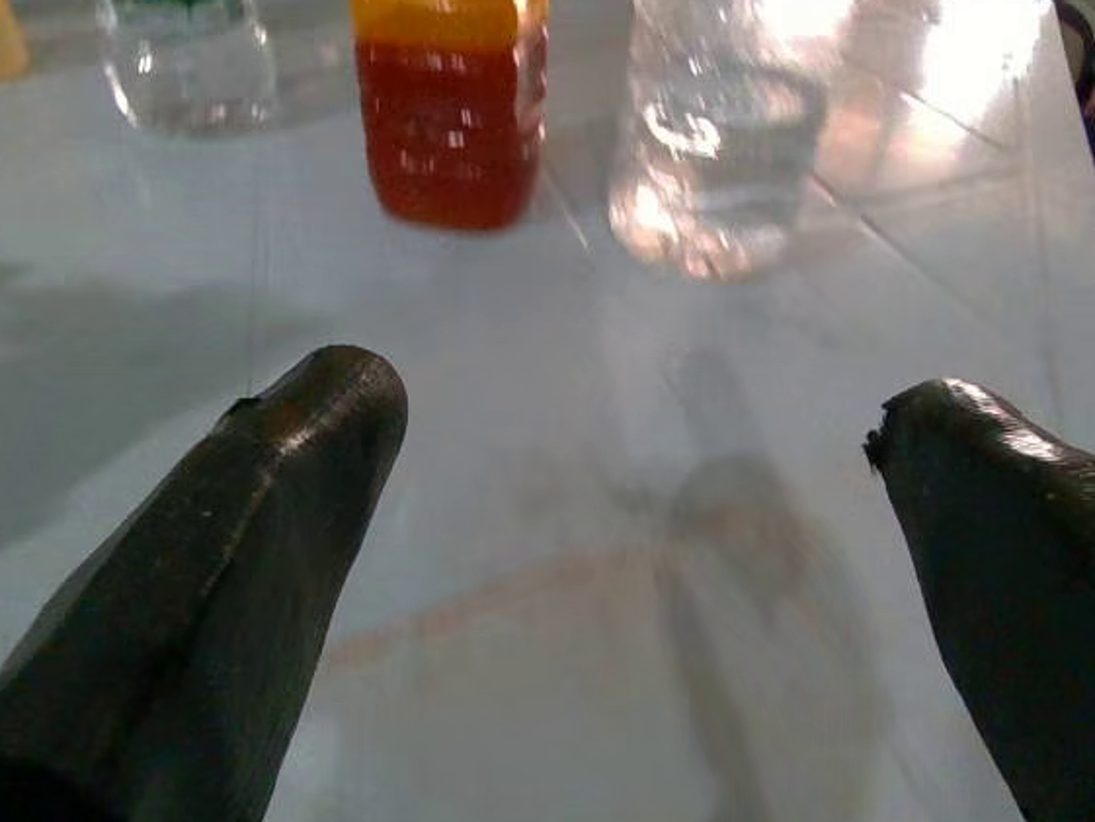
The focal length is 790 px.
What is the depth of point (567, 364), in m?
0.202
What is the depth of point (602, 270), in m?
0.238
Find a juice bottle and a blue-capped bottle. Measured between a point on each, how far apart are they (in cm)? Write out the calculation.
Juice bottle: at (451, 75), depth ≈ 23.0 cm
Blue-capped bottle: at (730, 96), depth ≈ 21.4 cm
Gap in the image plane ≈ 8.0 cm
Depth gap = 23.0 - 21.4 = 1.6 cm
Distance = √(gap in the image plane² + depth gap²) = √(8.0² + 1.6²) = 8.2 cm
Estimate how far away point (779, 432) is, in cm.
18.4
